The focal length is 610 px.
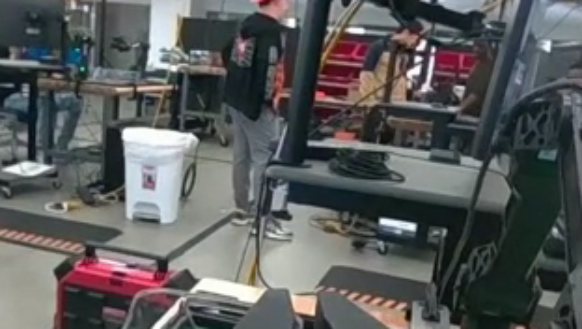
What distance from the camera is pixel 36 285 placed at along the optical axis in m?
2.79

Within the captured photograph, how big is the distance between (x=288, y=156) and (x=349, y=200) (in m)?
0.16

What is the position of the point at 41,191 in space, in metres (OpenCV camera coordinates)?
(-1.848, 0.200, 4.356)

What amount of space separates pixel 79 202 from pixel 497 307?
388.5 cm

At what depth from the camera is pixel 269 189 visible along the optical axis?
1.23 metres

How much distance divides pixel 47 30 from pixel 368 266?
2708 millimetres

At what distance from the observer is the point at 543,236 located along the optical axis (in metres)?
0.57

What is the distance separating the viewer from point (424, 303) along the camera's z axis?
874mm

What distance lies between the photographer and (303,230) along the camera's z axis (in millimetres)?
4176

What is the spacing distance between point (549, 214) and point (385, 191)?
56.2 cm

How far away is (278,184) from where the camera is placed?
1.21m

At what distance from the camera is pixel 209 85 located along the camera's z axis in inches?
228.52

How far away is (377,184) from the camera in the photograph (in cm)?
112.4

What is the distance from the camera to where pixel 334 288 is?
3.21m

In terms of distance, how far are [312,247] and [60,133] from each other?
2.30m

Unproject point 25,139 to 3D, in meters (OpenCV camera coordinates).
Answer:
(-2.137, -0.202, 4.735)

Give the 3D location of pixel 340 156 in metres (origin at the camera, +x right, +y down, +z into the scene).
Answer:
(0.097, -0.015, 1.239)

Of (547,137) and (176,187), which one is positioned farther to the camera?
(176,187)

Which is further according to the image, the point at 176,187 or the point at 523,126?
the point at 176,187
